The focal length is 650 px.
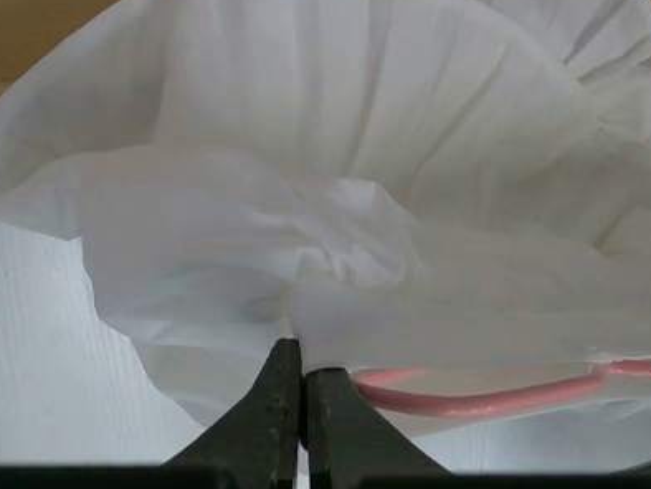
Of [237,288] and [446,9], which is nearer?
[237,288]

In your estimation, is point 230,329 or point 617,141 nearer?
point 230,329

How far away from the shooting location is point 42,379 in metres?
0.30

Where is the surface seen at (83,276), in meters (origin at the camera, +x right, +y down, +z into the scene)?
(-0.110, 0.014, 0.290)

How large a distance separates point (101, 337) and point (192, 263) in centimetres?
13.8

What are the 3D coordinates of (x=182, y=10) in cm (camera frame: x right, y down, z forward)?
(-5.4, -8.7, 24.3)

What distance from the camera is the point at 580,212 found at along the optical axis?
1.050ft

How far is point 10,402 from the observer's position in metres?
0.29

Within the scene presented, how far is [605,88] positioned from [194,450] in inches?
11.57

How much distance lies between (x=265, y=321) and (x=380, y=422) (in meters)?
0.09

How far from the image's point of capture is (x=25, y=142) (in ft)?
0.77

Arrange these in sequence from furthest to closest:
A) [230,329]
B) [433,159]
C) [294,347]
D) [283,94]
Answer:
1. [433,159]
2. [283,94]
3. [230,329]
4. [294,347]

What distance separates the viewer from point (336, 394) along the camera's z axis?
10.4cm

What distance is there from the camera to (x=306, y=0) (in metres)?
0.26

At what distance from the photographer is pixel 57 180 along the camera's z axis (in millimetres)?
227

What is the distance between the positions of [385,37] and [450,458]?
0.904 ft

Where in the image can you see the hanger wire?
(488, 402)

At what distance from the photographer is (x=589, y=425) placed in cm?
46.4
